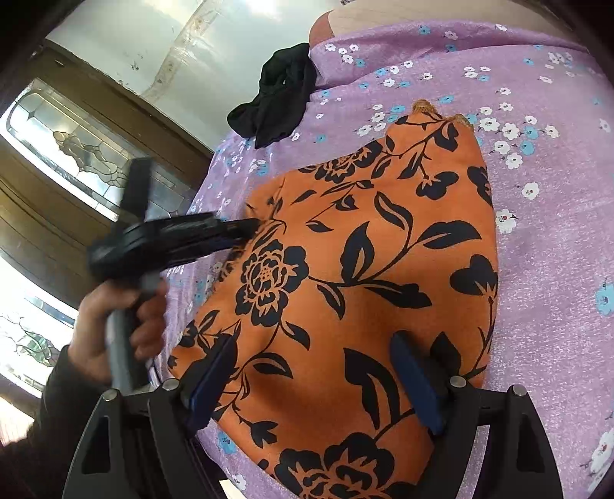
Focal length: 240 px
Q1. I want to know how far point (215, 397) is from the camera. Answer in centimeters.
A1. 8.1cm

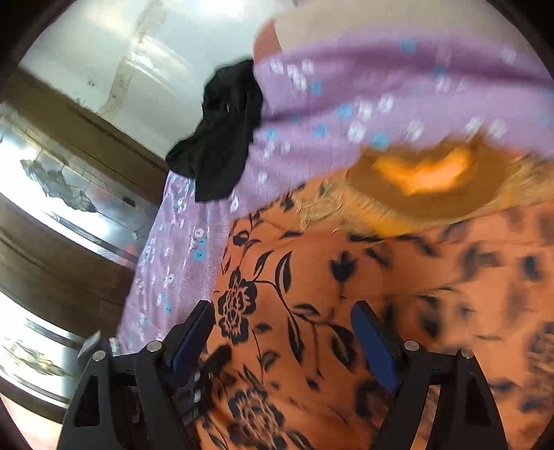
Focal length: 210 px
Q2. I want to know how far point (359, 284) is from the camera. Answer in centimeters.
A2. 13.5cm

